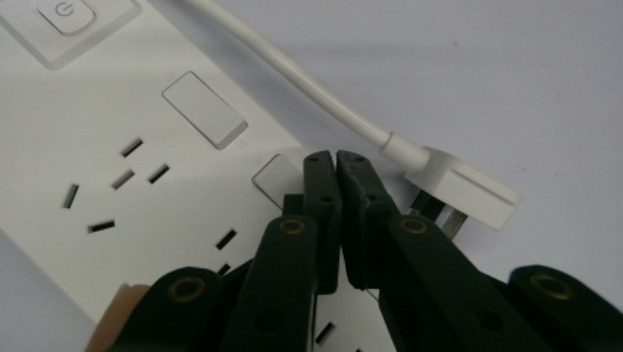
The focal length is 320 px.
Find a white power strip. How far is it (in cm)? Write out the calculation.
Position in the image: (131, 188)
Edge pixels: (18, 244), (199, 52)
Span in the image = √((199 - 18)² + (244 - 52)²) = 264 px
Real span ≈ 8.4 cm
Depth = focal length · real span / span in the image = 320 · 8.4 / 264 = 10.2 cm
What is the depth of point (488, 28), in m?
0.172
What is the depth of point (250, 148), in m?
0.112
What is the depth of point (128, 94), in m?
0.109
